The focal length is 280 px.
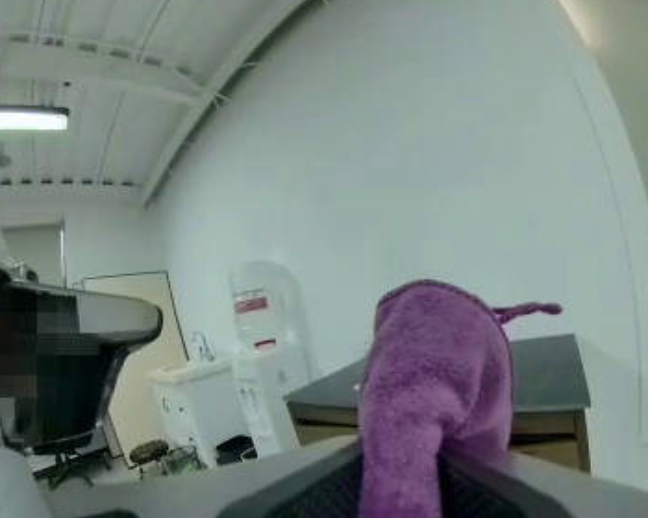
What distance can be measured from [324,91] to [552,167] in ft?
3.890

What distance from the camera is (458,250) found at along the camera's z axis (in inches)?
36.71

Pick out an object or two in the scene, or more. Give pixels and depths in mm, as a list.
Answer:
- cloth [430,398]: 83 mm
- cabinet [552,391]: 363 mm

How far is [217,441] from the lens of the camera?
1786 mm

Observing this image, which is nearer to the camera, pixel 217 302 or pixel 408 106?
pixel 408 106

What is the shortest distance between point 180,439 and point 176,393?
21.08 inches

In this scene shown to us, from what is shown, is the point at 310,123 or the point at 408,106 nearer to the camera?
the point at 408,106

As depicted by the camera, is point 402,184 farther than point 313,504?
Yes

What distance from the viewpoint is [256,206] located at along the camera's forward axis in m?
1.879

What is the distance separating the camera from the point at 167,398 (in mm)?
2079

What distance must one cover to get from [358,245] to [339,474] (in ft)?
3.960

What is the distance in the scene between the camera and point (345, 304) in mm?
1320

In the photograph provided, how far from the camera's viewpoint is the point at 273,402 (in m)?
1.353

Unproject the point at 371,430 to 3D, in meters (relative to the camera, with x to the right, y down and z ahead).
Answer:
(0.014, 0.058, 0.084)

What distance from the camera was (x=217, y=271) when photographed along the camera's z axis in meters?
2.317

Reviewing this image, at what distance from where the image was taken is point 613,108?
552 mm

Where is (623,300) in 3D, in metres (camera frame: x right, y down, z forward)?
(0.876, 0.094, 0.532)

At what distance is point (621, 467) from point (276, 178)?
2137 millimetres
